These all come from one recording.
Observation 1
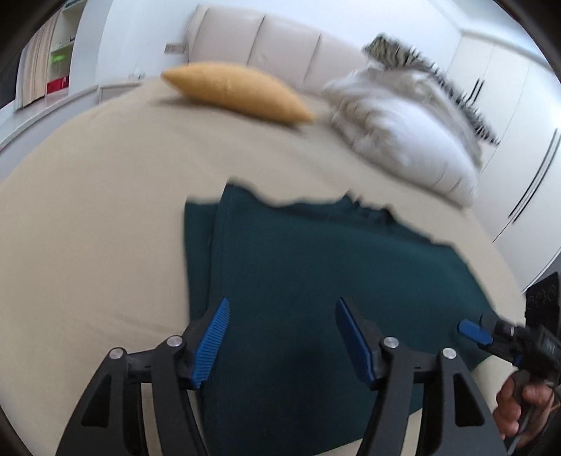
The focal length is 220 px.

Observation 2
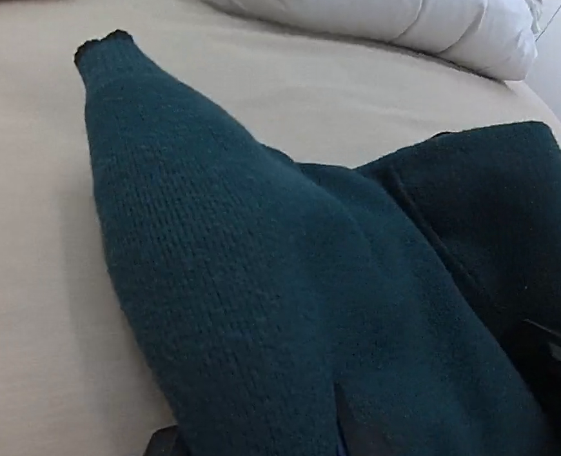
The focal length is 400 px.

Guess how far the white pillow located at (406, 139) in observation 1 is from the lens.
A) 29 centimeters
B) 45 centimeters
B
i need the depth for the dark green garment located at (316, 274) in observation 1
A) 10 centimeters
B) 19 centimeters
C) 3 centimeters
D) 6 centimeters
B
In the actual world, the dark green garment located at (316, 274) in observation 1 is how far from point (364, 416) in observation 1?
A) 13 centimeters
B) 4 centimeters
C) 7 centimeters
A
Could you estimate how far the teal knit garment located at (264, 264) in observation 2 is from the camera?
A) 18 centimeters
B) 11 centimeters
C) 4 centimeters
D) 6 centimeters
B
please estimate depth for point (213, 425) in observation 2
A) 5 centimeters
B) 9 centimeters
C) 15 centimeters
B
